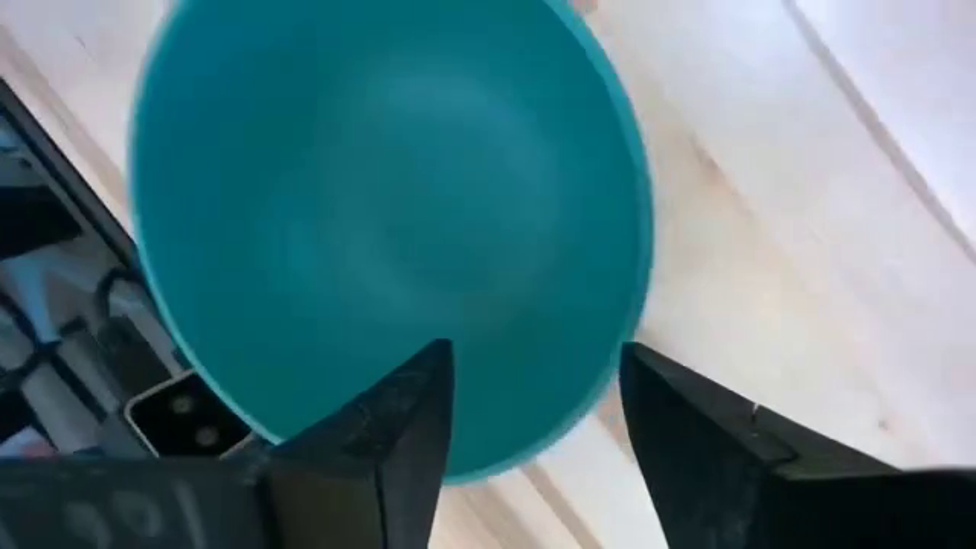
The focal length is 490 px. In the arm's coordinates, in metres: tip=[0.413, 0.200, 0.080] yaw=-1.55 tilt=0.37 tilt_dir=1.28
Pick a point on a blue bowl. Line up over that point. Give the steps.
Blue bowl: pixel (388, 170)
Going straight down, the gripper lands at: (568, 315)
Gap right in the picture ~ -0.068 m
Gap up in the picture ~ 0.039 m
Picture right, in the arm's axes = (cos(yaw), sin(yaw)) = (cos(-1.55), sin(-1.55)) = (0.021, -1.000)
Picture up, in the arm's axes = (-sin(yaw), cos(yaw)) = (1.000, 0.021)
Move = gap right * picture right + gap up * picture up = -0.068 * (0.021, -1.000) + 0.039 * (1.000, 0.021) = (0.038, 0.069) m
Target = tip + move = (0.413, 0.200) + (0.038, 0.069) = (0.451, 0.269) m
Distance to move = sqrt(0.038**2 + 0.069**2) = 0.079 m
Lined up to begin with (within 0.02 m)? 0.079 >= 0.02, so no
